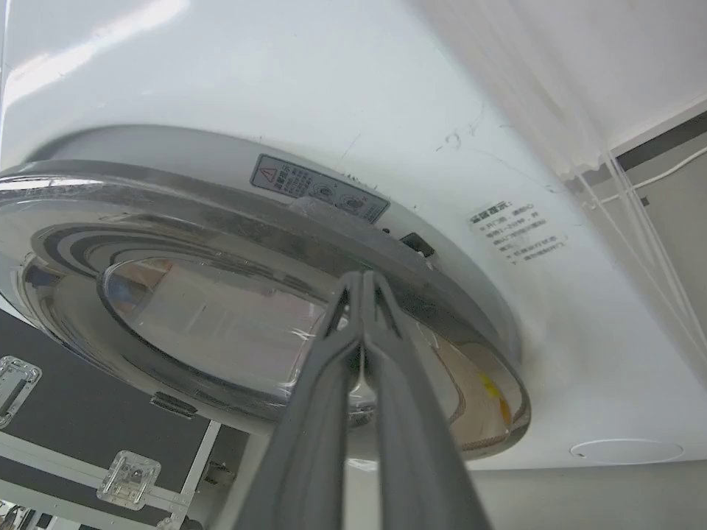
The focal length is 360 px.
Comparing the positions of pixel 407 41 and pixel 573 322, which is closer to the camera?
pixel 407 41

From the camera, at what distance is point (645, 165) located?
677mm

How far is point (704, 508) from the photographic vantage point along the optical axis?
0.390 m

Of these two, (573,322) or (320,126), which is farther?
(573,322)

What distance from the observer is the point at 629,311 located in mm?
212

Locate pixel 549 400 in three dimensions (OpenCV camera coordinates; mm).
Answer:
(179, 124, 329)

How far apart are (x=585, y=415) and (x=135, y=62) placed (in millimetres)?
434

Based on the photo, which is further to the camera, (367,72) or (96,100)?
(96,100)

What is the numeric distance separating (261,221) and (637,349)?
0.257m

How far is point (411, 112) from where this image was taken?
0.152 m

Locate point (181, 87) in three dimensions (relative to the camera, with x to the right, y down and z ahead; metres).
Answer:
(-0.081, -0.084, 0.168)

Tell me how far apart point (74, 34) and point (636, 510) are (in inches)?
27.26

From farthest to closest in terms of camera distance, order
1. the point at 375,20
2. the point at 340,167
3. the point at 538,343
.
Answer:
1. the point at 538,343
2. the point at 340,167
3. the point at 375,20

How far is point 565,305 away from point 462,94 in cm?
14.9

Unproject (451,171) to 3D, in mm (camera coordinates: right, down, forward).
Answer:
(46, -44, 170)

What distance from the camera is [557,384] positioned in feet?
0.985

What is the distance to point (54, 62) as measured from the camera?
172 mm

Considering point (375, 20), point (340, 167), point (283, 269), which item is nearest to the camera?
point (375, 20)

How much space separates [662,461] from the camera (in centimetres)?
40.7

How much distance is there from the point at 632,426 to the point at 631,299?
221mm

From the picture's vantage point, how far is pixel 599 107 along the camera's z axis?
2.015 feet

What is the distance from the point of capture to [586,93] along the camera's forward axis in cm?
60.0

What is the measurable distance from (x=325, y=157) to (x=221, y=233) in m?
0.065
